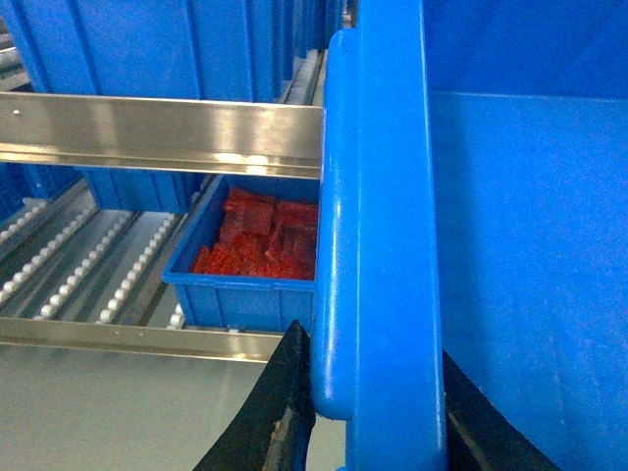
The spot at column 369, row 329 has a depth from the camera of 7.0cm.
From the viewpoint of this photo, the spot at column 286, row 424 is 6.7cm away.
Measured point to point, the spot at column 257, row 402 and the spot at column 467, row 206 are 21.6cm apart.
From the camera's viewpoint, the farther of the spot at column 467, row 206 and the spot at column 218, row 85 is the spot at column 218, row 85.
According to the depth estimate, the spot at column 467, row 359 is 21.7cm from the camera.
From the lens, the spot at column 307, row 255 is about 103.5cm away.
